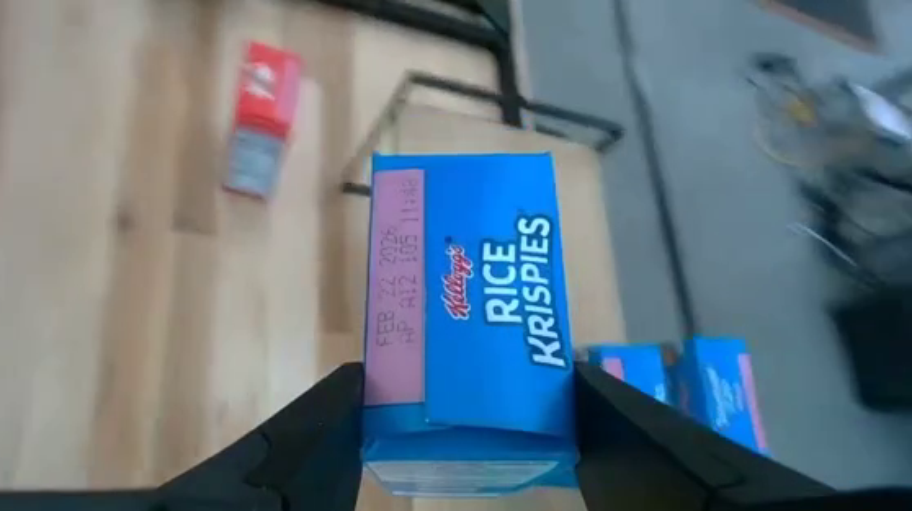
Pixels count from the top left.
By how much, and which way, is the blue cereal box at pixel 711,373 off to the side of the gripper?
0.156 meters to the right.
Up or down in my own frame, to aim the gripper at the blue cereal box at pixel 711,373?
Down.
